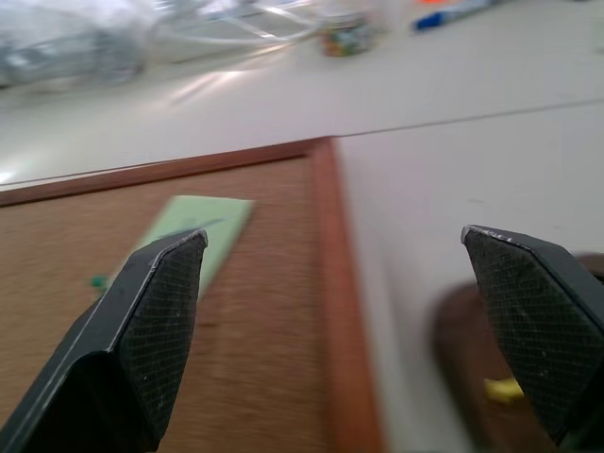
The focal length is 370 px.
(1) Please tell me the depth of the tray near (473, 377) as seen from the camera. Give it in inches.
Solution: 5.0 in.
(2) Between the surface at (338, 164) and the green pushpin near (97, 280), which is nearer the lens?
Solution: The green pushpin near (97, 280).
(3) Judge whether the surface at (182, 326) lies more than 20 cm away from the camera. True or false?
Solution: false
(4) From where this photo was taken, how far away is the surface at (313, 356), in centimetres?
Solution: The depth is 14.2 cm.
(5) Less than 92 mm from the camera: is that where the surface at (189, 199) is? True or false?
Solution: false
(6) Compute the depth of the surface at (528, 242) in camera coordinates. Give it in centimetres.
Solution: Approximately 7.7 cm.
